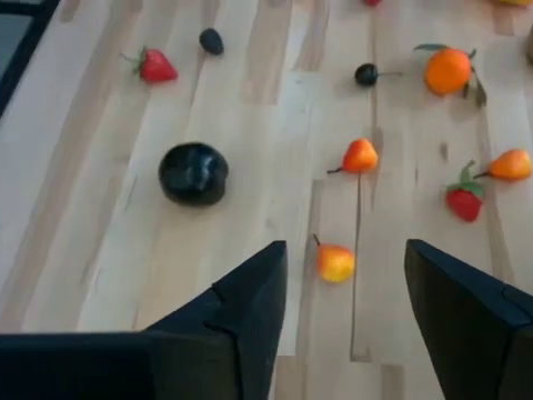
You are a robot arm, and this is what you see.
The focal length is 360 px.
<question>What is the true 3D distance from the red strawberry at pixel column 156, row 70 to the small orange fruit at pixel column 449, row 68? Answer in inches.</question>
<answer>12 in</answer>
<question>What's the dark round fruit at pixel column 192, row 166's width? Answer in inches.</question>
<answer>2 in</answer>
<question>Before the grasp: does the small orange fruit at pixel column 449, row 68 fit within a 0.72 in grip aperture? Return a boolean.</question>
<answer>false</answer>
